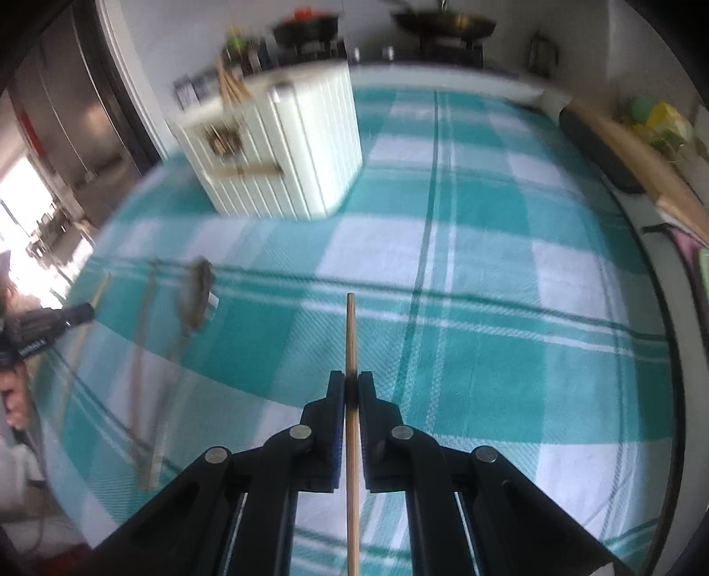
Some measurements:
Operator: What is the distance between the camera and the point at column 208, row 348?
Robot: ~0.191 meters
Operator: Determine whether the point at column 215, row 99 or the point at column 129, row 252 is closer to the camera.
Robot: the point at column 215, row 99
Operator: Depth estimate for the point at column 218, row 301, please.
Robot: ~0.214 meters
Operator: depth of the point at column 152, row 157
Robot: ~0.616 meters
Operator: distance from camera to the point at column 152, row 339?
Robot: ~0.204 meters
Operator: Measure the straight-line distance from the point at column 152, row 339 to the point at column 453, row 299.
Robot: ~0.260 meters
